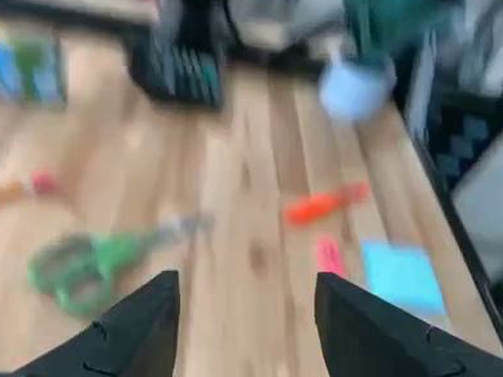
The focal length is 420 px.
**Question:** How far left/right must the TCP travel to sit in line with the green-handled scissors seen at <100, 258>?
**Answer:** Probably 11.9 cm to the left.

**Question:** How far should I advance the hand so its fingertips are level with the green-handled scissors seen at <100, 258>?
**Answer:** 25.8 cm more.

